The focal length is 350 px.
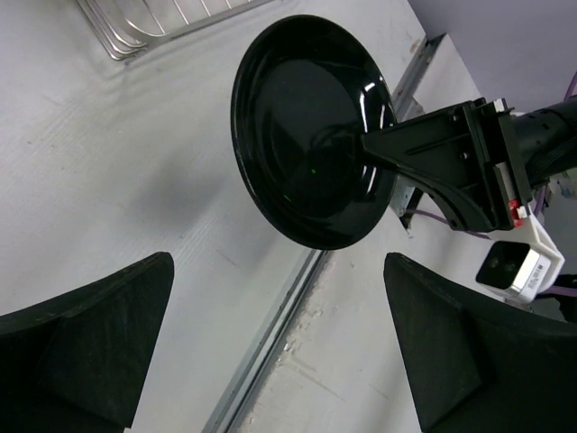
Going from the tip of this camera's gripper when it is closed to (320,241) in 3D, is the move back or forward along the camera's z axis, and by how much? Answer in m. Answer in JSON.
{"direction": "forward", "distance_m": 0.080}

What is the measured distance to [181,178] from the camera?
372 millimetres

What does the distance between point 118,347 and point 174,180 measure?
0.283 meters

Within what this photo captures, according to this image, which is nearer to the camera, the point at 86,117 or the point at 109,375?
the point at 109,375

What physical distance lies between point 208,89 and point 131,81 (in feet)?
0.271

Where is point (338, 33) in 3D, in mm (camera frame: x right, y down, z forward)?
(33, -130, 243)

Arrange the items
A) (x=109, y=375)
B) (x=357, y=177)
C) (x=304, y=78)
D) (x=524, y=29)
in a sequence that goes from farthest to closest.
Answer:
(x=524, y=29)
(x=357, y=177)
(x=304, y=78)
(x=109, y=375)

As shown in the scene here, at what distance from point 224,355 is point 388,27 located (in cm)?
57.7

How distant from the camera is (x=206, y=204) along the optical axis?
15.29 inches

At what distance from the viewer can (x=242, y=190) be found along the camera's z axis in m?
0.417

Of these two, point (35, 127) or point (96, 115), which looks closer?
point (35, 127)

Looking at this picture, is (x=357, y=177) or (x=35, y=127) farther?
(x=35, y=127)

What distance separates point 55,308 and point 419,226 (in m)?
0.610

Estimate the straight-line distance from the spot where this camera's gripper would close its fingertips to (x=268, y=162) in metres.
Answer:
0.087

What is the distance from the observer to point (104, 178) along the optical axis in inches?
12.89

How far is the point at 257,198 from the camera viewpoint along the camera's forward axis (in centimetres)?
19.9

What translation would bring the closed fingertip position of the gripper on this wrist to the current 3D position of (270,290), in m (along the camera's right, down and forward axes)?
(-0.019, 0.068, 0.285)

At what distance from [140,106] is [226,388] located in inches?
12.40

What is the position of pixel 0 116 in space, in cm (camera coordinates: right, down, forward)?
(-23.6, -8.5, 28.3)

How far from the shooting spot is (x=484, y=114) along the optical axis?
0.255 metres

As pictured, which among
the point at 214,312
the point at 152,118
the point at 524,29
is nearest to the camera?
the point at 152,118

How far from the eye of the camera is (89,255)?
1.042ft

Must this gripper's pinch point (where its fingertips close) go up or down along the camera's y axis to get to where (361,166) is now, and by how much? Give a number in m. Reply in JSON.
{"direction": "up", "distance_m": 0.059}

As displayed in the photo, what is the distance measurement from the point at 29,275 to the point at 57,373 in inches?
10.65

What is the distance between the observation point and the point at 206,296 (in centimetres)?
38.4

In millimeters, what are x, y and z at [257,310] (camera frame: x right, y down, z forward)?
(-40, 107, 422)

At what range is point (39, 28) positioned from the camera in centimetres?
30.1
